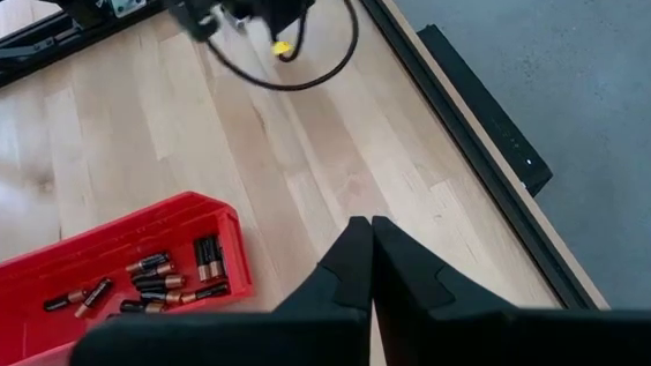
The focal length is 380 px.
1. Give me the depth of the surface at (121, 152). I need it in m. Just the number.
0.505
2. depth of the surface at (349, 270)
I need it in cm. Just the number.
7.2
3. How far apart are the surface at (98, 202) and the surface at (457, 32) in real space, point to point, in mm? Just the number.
1448
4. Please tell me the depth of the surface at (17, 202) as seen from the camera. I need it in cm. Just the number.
50.8
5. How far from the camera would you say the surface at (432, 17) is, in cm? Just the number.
153.4
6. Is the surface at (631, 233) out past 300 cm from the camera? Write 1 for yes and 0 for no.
0
